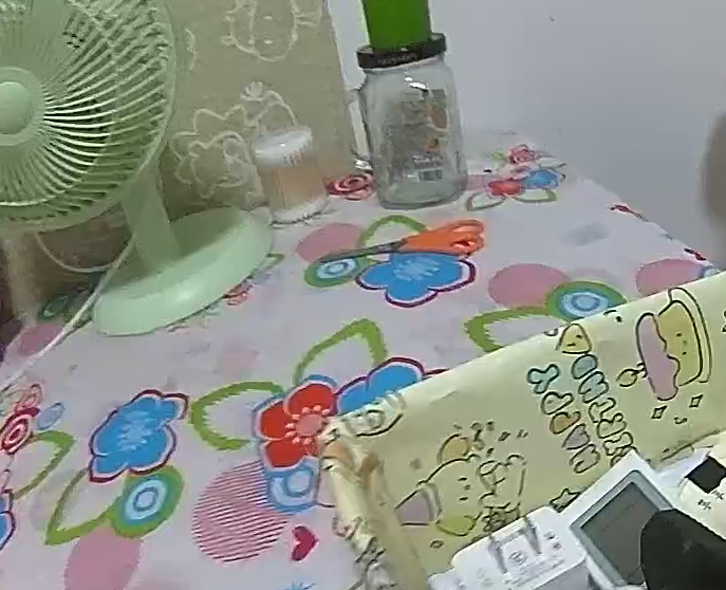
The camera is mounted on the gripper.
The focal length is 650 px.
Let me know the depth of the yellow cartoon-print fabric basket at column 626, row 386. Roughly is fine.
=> 0.22m.
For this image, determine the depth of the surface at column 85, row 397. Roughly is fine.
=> 0.45m.
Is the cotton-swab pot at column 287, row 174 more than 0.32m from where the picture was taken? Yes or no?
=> Yes.
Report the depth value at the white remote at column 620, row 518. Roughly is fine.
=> 0.21m.
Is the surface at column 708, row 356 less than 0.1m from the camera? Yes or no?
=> No.
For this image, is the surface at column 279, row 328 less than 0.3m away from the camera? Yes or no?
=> No.
